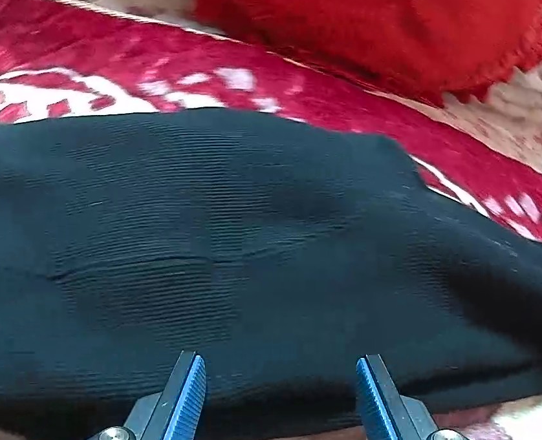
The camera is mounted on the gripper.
Locate the black ribbed pants and estimate the distance from the camera (centimeters). If something is missing from the image, reply "null".

<180, 260>, 15.3 cm

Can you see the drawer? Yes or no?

No.

closer one? the spot at <119, 154> / the spot at <367, 385>

The spot at <367, 385>.

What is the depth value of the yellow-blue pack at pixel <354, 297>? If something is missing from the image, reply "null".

null

